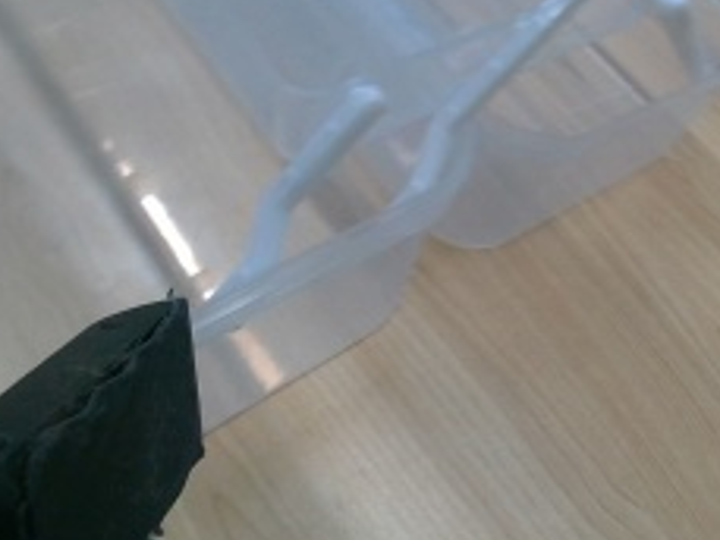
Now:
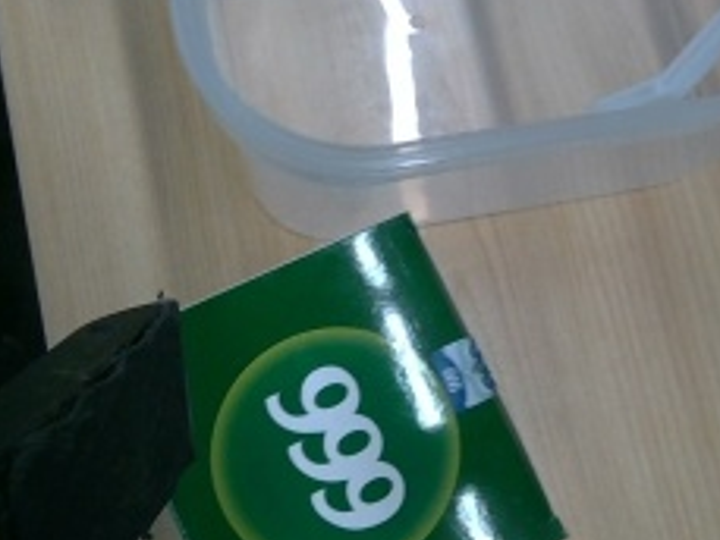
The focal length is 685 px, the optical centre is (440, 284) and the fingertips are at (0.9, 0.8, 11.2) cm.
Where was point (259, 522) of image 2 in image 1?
out of view
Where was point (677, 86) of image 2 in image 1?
[272, 257]
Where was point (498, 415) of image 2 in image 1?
out of view
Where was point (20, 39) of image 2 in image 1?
out of view
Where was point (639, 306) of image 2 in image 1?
[396, 442]
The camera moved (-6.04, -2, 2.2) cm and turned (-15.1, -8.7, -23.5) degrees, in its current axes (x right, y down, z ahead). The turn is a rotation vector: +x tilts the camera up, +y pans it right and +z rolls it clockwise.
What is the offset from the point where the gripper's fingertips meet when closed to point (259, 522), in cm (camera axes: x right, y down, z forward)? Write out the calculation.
Match in image 1: out of view, so can't triangulate
Depth by eye ≈ 14.8 cm
Right of the camera = (x - centre x) × depth / focal length = (259 - 440) × 14.8 / 685 = -3.9 cm
Down from the camera = (y - centre y) × depth / focal length = (522 - 284) × 14.8 / 685 = 5.1 cm
Offset = (right, down, depth) - fingertips = (-3.9, 5.1, 14.8) - (0.9, 0.8, 11.2) = (-4.8, 4.3, 3.6) cm
Is that point where the fingertips would close? no
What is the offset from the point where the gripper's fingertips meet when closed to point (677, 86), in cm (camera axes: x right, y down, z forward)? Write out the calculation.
Match in image 1: (272, 257)
Lens distortion: small
Corrected for the turn = (272, 257) rotated by (15.1, 8.7, 23.5) degrees = (433, 30)
Shift in x = 433 - 677 = -244 px
Pixels from centre = 433 - 440 = -7 px
Depth = (focal length × move right - pixels from centre × move ahead) / shift = (685 × (-6.04) - (-7) × 2.2) / (-244) = (-4137.4 - (-15.4)) / (-244) = -4122 / (-244) = 16.9 cm
Right of the camera = (x - centre x) × depth / focal length = (677 - 440) × 16.9 / 685 = 5.8 cm
Down from the camera = (y - centre y) × depth / focal length = (86 - 284) × 16.9 / 685 = -4.9 cm
Offset = (right, down, depth) - fingertips = (5.8, -4.9, 16.9) - (0.9, 0.8, 11.2) = (4.9, -5.7, 5.7) cm
Is that point where the fingertips would close? no
